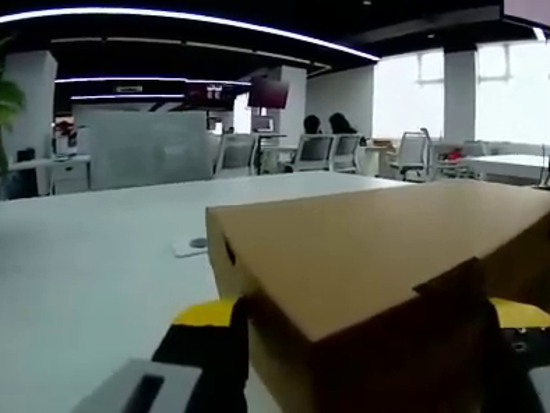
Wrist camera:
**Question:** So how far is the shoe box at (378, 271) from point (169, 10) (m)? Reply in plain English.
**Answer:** The segment joining the shoe box at (378, 271) and point (169, 10) has a length of 4.03 meters.

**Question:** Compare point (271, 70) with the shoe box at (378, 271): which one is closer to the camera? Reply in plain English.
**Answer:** Weighing point (271, 70) against the shoe box at (378, 271) for camera distance, the nearer is the shoe box at (378, 271).

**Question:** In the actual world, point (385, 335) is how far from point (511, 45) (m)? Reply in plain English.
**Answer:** Point (511, 45) lies at a distance from point (385, 335) of about 5.34 meters.

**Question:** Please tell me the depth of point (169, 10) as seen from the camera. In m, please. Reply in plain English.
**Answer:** Seen from the camera, point (169, 10) lies at a depth of 2.97 meters.

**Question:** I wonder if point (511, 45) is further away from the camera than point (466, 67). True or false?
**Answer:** false

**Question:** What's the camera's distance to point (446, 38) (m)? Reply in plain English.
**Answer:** In camera coordinates, point (446, 38) has a depth of 3.84 meters.

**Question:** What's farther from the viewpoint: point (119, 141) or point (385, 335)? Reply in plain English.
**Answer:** Between point (119, 141) and point (385, 335), the more distant from the lens is point (119, 141).

